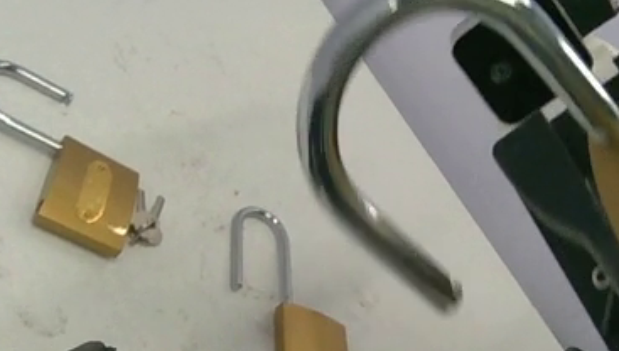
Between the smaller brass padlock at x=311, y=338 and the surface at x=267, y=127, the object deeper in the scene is the surface at x=267, y=127.
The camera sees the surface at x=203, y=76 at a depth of 24.0 inches.
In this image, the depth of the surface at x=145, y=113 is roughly 21.1 inches.
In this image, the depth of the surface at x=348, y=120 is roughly 28.5 inches.
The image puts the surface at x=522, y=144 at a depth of 9.8 inches.
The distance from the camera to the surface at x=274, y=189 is 22.9 inches.
